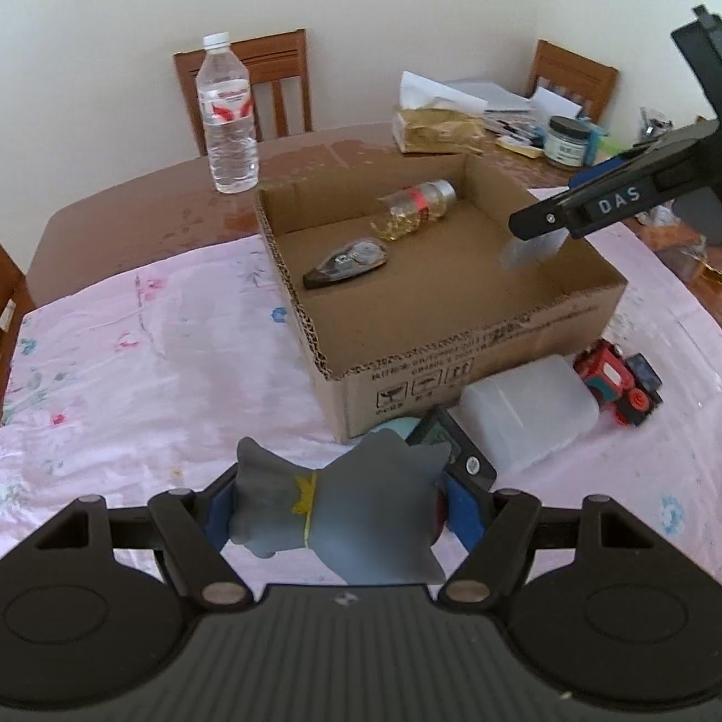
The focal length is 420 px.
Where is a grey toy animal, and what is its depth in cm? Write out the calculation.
Position in the image: (367, 510)
Endpoints: (234, 500), (437, 510)
Size in the image = √((437 − 234)² + (510 − 500)²) = 203 px
Physical size ≈ 6.3 cm
Depth = focal length × physical size ÷ size in the image = 420 × 6.3 ÷ 203 = 13.0 cm
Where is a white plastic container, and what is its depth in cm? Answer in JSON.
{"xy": [524, 412], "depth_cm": 24.2}
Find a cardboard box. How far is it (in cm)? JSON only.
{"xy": [395, 339], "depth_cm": 31.4}
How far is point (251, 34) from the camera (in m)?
0.876
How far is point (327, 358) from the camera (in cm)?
30.1
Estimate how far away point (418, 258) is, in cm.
37.5
